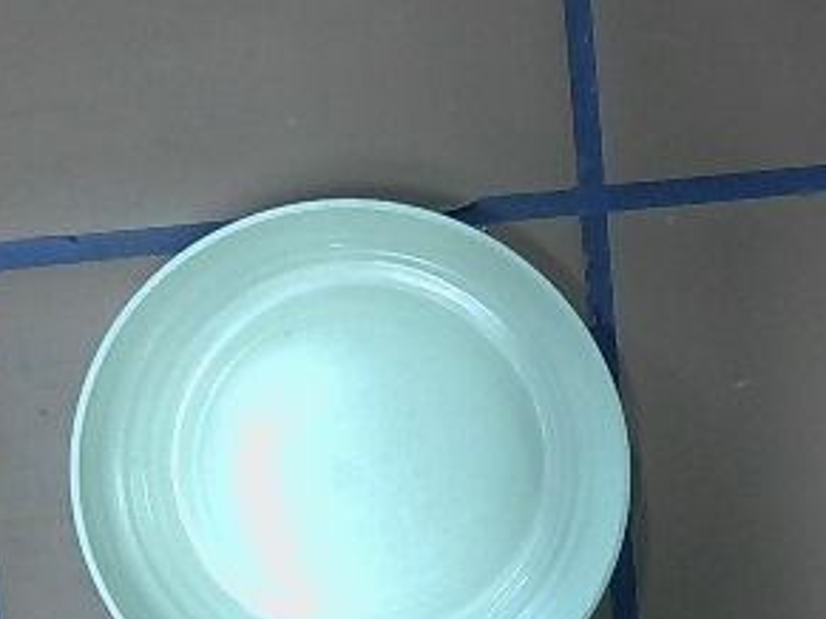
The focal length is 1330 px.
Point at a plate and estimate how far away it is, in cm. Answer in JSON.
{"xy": [350, 450], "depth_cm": 48.6}
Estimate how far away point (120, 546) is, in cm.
47.5
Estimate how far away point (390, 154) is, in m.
0.474
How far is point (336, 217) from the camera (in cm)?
45.7
